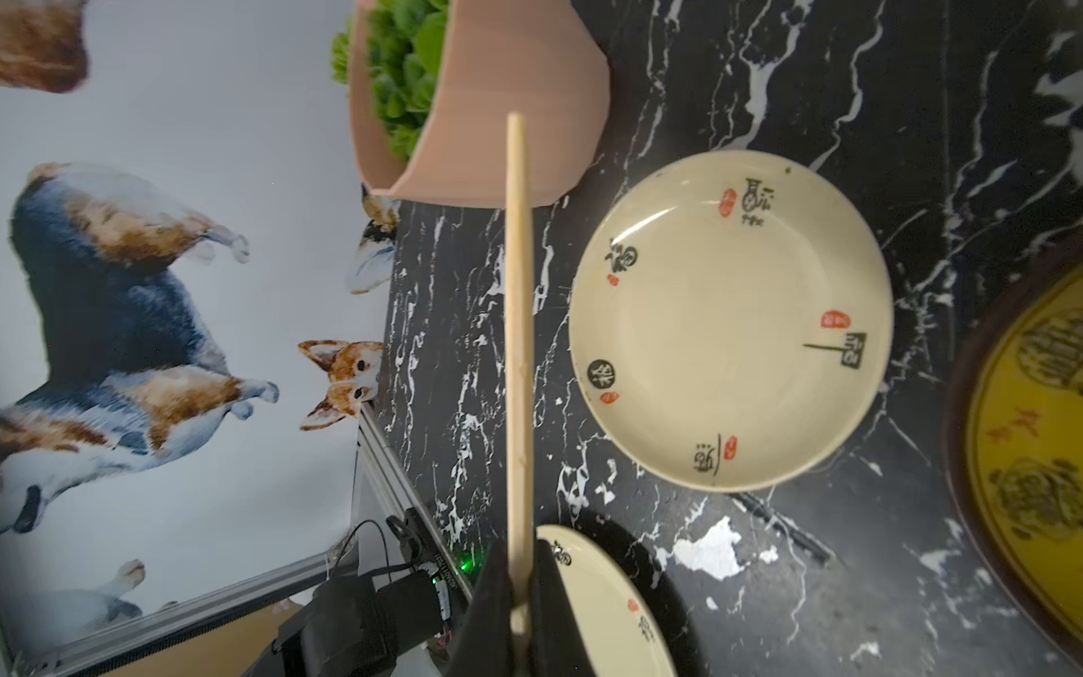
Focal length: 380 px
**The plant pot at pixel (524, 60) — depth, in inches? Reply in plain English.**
In camera coordinates, the plant pot at pixel (524, 60) has a depth of 6.8 inches.

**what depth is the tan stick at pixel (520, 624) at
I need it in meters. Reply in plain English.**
The tan stick at pixel (520, 624) is at a depth of 0.068 meters.

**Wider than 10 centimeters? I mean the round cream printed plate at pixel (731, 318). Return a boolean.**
true

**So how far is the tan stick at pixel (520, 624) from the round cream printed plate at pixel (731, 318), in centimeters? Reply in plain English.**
Going straight from the tan stick at pixel (520, 624) to the round cream printed plate at pixel (731, 318) covers 16.0 centimeters.

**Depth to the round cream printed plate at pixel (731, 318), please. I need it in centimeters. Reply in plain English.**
Measured from the camera, the round cream printed plate at pixel (731, 318) is 18.0 centimeters away.

